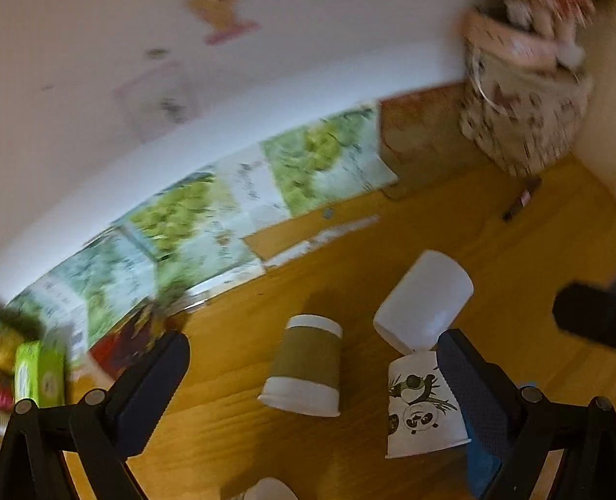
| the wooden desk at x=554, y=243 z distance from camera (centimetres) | 29 |
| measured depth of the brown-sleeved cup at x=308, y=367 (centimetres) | 23 |
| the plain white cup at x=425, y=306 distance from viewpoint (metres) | 0.25 |
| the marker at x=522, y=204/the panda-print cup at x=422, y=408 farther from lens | marker |
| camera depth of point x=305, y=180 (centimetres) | 40 |
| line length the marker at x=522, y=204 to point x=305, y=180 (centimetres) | 30 |
